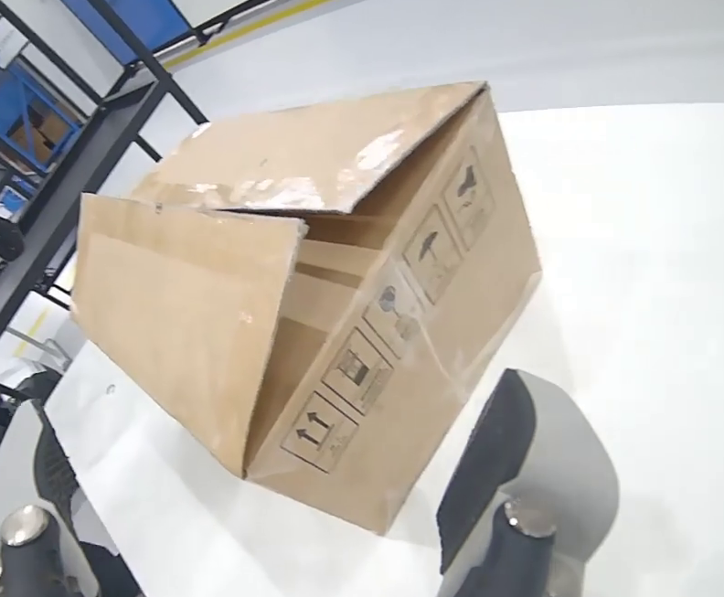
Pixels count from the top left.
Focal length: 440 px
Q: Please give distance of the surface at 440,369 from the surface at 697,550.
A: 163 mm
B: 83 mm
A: A
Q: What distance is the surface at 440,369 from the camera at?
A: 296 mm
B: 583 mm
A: A
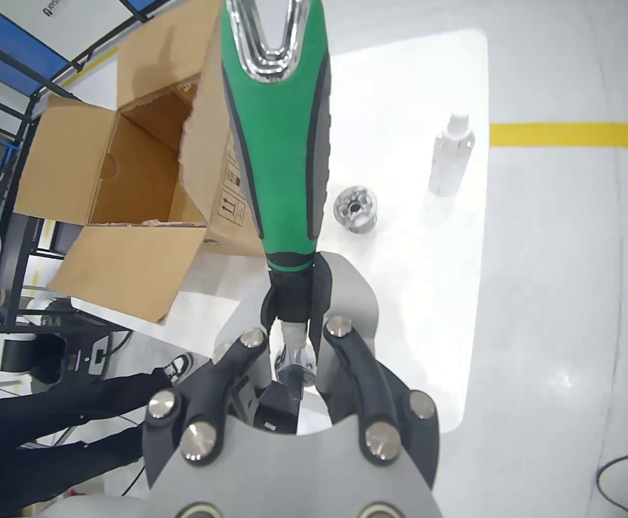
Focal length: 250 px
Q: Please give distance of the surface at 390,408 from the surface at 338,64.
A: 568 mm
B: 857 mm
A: A
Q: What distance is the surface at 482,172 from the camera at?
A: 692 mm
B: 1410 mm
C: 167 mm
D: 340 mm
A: D
